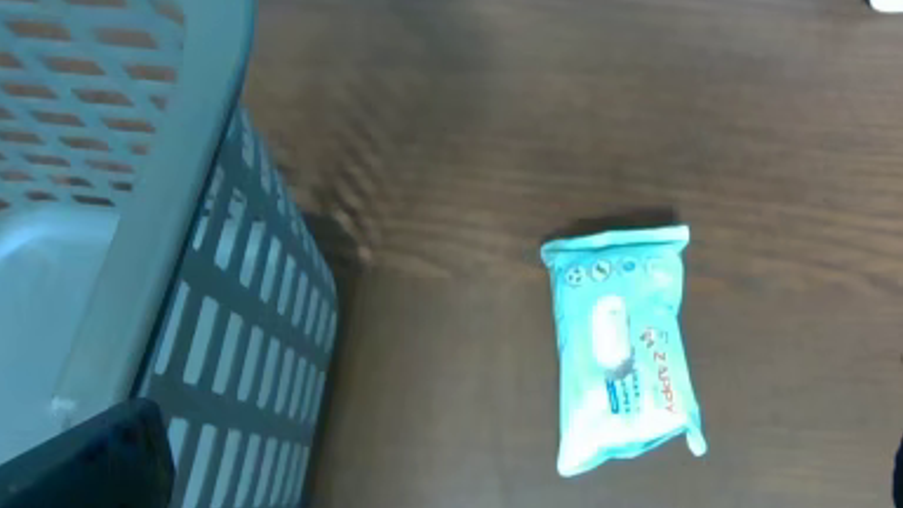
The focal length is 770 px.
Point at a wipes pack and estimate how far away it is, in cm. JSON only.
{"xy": [629, 408], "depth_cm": 39.1}
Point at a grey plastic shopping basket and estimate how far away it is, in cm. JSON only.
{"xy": [29, 198], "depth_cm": 44.0}
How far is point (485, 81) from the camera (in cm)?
51.2
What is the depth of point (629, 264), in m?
0.422
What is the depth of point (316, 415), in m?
0.406
